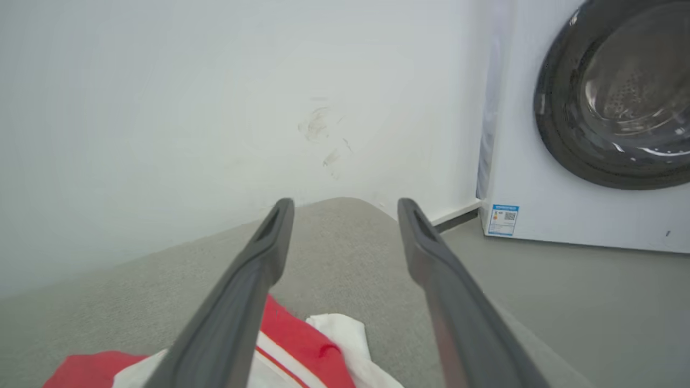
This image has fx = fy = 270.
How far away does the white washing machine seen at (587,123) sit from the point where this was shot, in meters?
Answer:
0.530 m.
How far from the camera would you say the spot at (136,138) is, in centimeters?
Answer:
47.9 cm.
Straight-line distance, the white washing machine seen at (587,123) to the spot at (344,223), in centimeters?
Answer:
56.0 cm.
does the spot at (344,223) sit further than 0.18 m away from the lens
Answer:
Yes.
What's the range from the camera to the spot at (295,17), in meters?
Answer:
0.517 m.
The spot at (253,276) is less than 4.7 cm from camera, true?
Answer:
No.
